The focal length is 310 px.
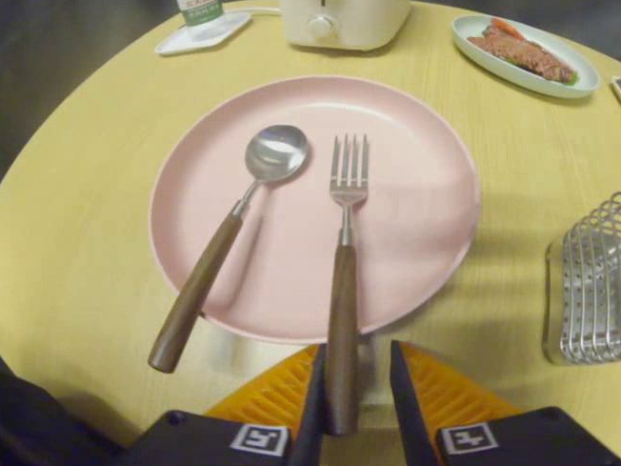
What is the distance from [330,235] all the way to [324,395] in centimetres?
11.3

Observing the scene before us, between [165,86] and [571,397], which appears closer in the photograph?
[571,397]

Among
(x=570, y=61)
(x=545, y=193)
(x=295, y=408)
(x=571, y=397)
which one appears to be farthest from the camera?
(x=570, y=61)

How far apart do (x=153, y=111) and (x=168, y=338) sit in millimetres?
302

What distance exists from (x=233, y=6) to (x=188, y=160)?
0.54 metres

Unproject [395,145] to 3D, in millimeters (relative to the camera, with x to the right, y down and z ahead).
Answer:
(62, -76, 219)

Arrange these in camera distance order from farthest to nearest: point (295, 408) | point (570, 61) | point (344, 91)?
point (570, 61)
point (344, 91)
point (295, 408)

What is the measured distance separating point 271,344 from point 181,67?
16.09 inches

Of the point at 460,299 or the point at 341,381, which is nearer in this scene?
the point at 341,381

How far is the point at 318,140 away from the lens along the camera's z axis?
0.23 meters

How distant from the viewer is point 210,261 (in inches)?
6.19

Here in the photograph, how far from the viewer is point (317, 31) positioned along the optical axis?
10.54 inches

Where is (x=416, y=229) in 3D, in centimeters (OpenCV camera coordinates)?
(6.6, -0.3, 18.6)

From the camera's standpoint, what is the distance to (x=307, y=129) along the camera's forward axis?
0.24m

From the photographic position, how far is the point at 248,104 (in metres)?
0.23

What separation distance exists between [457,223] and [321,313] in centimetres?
10.0

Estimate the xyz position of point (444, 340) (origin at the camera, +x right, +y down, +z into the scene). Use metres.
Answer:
(0.074, 0.073, 0.158)

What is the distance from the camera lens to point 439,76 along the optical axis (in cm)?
27.1

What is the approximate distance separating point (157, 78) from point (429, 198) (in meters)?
0.40

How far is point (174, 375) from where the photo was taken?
16.6 centimetres

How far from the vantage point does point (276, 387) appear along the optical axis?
0.11 m

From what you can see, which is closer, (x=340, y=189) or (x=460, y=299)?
(x=460, y=299)

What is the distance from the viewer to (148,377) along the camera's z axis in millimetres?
166
